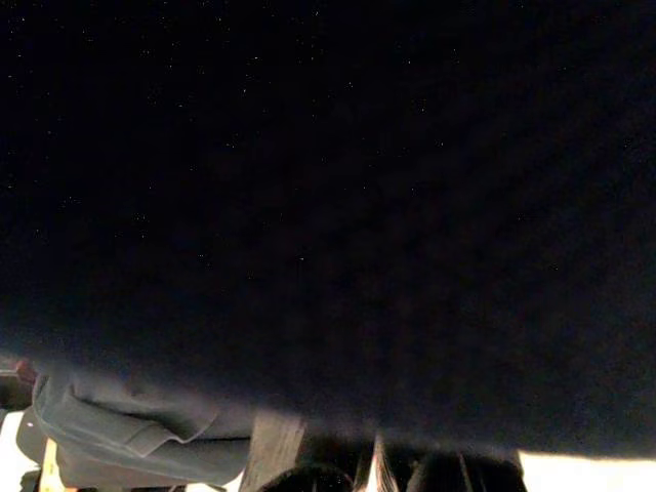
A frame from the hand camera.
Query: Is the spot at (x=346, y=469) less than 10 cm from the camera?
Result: Yes.
